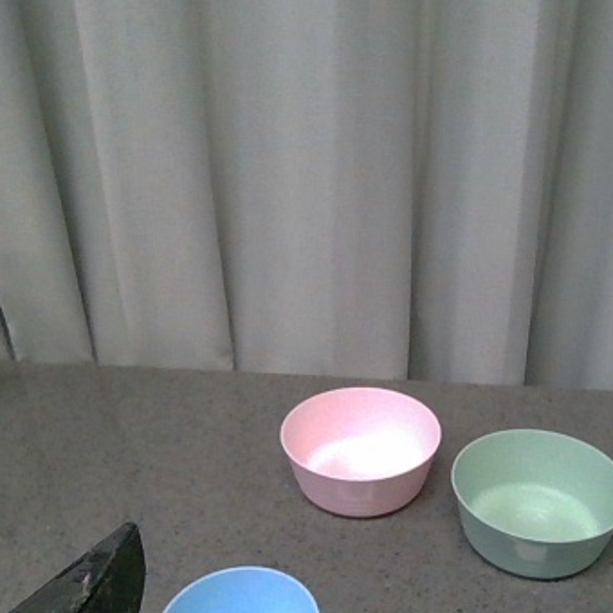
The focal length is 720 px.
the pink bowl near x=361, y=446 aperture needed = 11 centimeters.
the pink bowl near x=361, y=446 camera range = 59 centimeters.
